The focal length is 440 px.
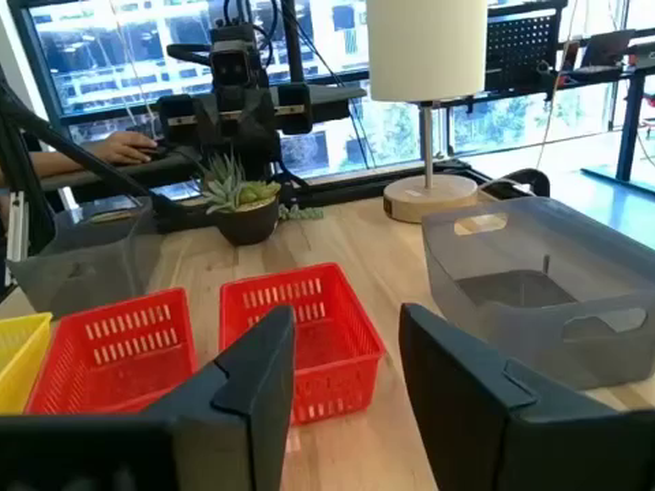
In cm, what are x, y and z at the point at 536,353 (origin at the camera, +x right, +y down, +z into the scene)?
(14.3, 7.4, 30.8)

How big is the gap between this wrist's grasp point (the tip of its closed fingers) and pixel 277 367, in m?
0.038

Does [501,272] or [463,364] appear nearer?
[463,364]

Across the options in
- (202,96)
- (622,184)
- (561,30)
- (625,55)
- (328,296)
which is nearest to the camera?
(328,296)

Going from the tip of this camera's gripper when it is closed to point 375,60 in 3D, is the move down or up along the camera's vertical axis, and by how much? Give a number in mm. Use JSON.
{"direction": "up", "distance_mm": 263}

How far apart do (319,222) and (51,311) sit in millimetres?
381

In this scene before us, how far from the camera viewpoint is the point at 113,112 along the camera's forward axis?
301.0 cm

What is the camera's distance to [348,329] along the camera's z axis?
0.389 metres

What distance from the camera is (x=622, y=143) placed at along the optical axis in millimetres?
3103

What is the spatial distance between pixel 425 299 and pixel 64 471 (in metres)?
0.443

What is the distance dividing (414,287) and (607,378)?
198 mm

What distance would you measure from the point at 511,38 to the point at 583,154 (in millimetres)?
1835

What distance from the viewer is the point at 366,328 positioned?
0.332 metres

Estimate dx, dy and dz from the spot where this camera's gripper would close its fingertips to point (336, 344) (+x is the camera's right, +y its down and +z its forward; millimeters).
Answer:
(2, 71, 293)

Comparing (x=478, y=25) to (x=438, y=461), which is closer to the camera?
(x=438, y=461)

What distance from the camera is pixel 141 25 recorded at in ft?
9.321

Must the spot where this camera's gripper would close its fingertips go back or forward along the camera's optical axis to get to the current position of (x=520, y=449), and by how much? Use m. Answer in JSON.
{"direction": "back", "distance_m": 0.051}

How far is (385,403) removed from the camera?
33.3 cm

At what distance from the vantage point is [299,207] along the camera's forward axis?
76.7 centimetres

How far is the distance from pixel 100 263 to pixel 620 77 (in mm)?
2978

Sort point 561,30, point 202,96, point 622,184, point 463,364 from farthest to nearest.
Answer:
point 622,184 → point 561,30 → point 202,96 → point 463,364

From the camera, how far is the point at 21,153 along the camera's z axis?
62.9 cm

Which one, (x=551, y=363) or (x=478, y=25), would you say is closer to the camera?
(x=551, y=363)

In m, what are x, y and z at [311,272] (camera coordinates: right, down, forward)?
(-0.016, 0.026, 0.425)

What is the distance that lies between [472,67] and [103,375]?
560 mm

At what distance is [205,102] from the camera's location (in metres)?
0.533

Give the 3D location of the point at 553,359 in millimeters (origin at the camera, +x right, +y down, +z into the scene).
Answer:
(156, 79, 312)
